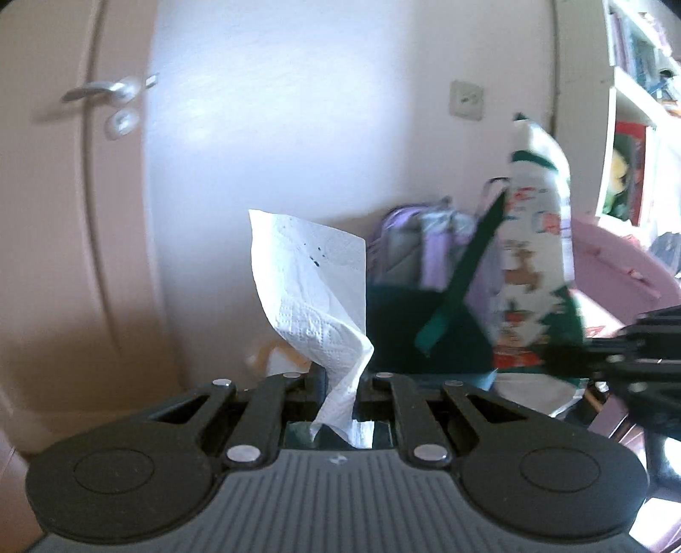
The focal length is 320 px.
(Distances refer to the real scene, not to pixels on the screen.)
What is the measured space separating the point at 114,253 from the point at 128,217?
84mm

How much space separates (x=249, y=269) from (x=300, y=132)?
1.087 ft

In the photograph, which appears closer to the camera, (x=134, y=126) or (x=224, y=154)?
(x=134, y=126)

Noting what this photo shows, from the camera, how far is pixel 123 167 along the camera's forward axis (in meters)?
0.474

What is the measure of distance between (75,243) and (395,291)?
63.7 cm

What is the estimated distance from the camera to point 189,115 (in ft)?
1.810

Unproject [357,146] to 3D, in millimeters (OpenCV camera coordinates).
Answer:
(43, -288, 635)

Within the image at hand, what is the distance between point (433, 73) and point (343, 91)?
20.9 centimetres

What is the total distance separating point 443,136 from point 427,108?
75mm

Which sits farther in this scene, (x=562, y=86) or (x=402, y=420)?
(x=562, y=86)

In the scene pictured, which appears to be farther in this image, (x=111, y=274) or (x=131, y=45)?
(x=111, y=274)

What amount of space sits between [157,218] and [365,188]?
47.5cm

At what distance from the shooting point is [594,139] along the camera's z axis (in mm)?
509

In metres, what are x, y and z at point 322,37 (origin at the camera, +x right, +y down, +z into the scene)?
(-0.031, -0.506, 0.518)

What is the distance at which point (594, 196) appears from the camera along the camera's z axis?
1.778 feet

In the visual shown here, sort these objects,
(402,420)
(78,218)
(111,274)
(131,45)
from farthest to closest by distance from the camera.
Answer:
(111,274)
(78,218)
(131,45)
(402,420)

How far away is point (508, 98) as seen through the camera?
60.6 centimetres

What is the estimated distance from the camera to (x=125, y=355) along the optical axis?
63.7 cm

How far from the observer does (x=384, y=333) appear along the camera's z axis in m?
0.536

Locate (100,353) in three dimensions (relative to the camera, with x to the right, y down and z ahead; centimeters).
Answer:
(-57.5, 17.1, 60.6)

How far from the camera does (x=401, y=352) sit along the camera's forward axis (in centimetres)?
54.4

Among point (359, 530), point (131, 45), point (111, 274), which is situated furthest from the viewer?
point (111, 274)

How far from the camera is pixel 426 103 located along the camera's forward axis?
0.604 m
